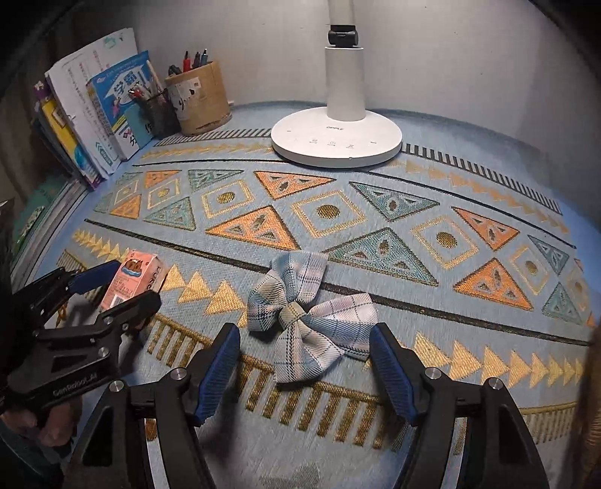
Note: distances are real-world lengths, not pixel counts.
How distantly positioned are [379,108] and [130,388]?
1.325ft

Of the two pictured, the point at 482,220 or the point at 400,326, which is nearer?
the point at 400,326

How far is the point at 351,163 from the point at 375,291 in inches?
5.12

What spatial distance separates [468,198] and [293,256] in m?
0.19

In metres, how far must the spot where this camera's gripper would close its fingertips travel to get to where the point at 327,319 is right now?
0.02

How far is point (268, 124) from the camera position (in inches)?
11.74

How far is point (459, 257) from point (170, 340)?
8.72 inches

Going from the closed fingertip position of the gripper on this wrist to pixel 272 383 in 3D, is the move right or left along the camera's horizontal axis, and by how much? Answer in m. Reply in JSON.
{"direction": "left", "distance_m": 0.019}

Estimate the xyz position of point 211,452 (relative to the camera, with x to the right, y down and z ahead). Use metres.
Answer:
(-0.054, 0.109, 0.095)

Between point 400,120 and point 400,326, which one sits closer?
point 400,326

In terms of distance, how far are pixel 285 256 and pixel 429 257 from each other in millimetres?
104

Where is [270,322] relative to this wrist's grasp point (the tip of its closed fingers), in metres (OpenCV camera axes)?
(-0.020, -0.005, -0.002)

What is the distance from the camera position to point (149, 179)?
0.864 ft

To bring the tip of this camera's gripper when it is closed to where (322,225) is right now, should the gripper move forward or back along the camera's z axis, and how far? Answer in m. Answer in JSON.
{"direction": "forward", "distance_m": 0.048}

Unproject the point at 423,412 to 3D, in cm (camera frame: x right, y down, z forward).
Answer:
(3.9, 4.8, 5.7)

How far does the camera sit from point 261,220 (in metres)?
0.19

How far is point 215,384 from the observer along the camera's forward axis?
80 millimetres

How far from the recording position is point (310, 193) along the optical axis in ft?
0.65

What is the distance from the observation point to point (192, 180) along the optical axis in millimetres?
238

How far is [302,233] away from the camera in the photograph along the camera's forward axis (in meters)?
0.17

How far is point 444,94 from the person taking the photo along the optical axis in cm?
21.4

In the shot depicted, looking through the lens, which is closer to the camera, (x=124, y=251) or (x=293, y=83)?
(x=124, y=251)

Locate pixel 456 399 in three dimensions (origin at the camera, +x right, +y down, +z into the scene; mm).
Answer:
(56, 48, 60)

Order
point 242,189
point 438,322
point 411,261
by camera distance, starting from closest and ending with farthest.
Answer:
1. point 438,322
2. point 411,261
3. point 242,189

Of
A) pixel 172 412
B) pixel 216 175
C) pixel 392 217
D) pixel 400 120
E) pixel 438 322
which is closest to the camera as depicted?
pixel 172 412

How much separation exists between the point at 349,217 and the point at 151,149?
1.328ft

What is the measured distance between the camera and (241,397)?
11.5cm
